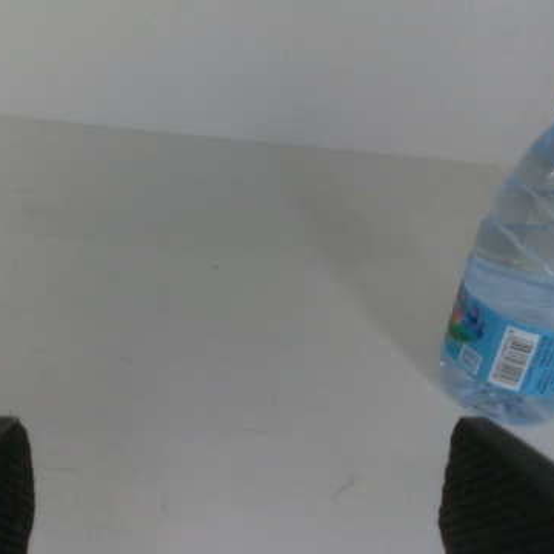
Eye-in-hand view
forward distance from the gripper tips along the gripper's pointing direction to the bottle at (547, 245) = 0.182 m
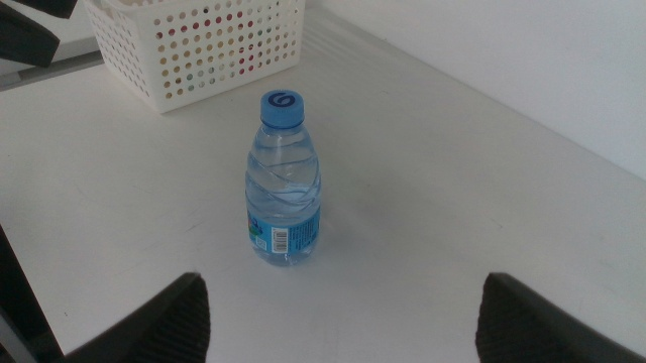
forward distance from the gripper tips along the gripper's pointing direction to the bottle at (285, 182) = 0.227 m
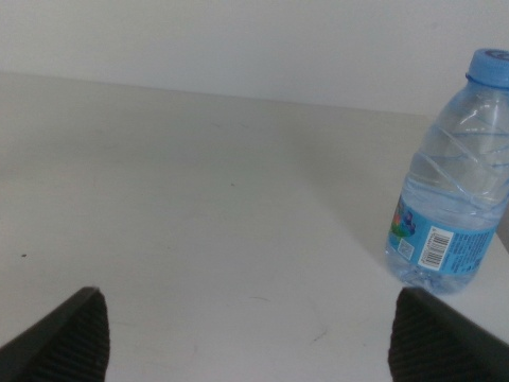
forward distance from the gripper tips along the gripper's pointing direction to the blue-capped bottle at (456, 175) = 0.184 m
